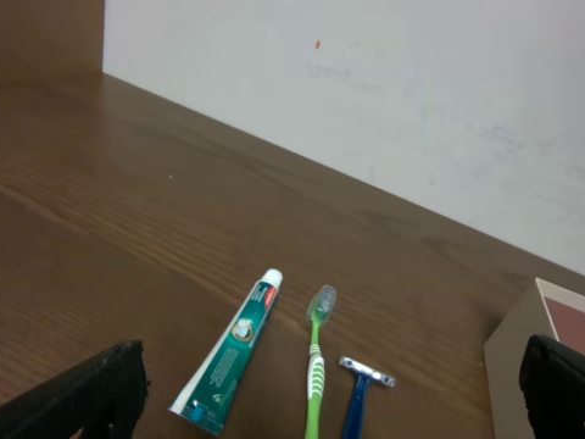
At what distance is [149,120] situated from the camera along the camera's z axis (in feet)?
1.960

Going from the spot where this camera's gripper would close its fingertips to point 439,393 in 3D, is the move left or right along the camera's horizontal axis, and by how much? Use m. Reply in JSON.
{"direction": "right", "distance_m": 0.112}

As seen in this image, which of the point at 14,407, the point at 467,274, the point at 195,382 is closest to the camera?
the point at 14,407

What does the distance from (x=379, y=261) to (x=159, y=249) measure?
0.772ft

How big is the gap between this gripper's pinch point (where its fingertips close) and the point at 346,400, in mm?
217

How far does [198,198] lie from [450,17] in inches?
15.41

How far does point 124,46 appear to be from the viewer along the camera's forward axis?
67.2 cm

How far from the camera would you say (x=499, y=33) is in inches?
18.93

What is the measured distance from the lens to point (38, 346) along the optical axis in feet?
0.871

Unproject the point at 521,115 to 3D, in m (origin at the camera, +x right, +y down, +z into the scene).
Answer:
(0.309, -0.141, 0.509)

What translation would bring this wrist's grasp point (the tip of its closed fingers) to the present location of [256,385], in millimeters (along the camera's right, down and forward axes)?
(-32, 83, 184)

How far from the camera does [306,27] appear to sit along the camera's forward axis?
560 millimetres

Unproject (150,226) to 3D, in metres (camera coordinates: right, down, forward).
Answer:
(-0.136, 0.007, 0.395)

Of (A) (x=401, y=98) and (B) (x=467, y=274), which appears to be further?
(A) (x=401, y=98)

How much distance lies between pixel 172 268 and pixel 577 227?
0.554 metres

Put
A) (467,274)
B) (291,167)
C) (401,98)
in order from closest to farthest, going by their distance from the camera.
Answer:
(467,274) → (401,98) → (291,167)

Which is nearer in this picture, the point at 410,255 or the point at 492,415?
the point at 492,415

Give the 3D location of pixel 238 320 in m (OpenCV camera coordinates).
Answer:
(-0.040, 0.076, 0.302)

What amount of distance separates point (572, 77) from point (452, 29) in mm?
163

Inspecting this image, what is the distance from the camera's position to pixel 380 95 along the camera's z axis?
1.843 feet

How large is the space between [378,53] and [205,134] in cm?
27.8

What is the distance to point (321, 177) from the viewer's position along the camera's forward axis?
0.595 meters

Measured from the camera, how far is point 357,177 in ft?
2.054

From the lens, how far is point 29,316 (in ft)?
0.927

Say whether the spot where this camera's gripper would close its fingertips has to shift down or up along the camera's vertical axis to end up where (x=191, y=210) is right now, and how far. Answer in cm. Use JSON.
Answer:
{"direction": "up", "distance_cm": 4.4}

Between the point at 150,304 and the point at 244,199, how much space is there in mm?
196

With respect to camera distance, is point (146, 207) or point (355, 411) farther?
point (146, 207)
